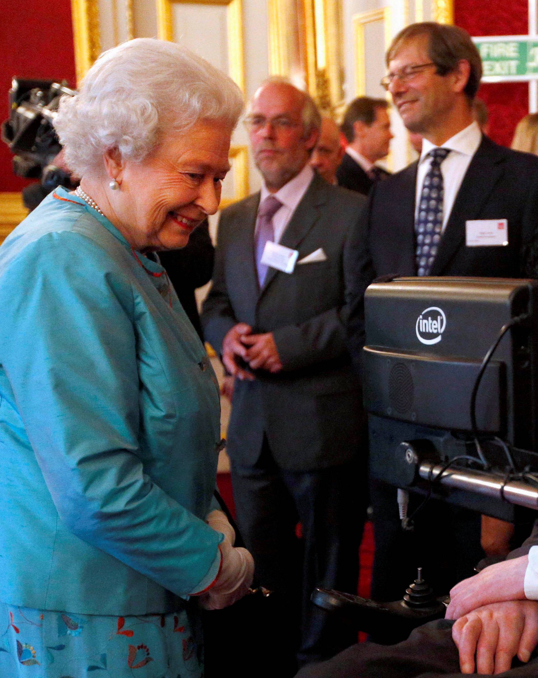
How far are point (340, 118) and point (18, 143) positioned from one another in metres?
4.87

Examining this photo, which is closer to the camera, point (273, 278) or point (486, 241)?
point (486, 241)

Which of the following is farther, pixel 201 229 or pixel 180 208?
pixel 201 229

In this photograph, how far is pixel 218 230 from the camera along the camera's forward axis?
116 inches

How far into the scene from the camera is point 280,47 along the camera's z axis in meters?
4.93

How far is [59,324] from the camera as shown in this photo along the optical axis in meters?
1.10

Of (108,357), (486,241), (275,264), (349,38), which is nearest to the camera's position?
(108,357)

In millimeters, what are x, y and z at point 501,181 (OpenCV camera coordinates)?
(671, -454, 2256)

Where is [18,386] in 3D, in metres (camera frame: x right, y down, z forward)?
(-0.36, 0.07, 1.12)

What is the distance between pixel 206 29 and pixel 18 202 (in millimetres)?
1572

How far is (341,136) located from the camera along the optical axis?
21.7 feet

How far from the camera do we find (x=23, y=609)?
1.20 meters

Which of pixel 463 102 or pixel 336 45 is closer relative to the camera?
pixel 463 102

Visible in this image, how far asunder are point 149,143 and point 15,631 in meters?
0.78

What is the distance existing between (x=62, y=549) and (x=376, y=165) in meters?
4.23

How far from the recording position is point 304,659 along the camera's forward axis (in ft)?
8.28

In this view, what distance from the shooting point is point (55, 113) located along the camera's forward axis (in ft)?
6.73

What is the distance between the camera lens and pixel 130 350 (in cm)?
117

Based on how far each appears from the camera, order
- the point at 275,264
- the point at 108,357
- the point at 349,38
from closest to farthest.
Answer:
the point at 108,357
the point at 275,264
the point at 349,38

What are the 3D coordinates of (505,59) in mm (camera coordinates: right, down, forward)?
(1497, -1769, 4957)

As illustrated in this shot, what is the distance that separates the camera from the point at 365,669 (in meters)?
1.02

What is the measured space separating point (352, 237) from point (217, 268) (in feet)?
1.90

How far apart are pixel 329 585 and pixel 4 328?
1.72 metres
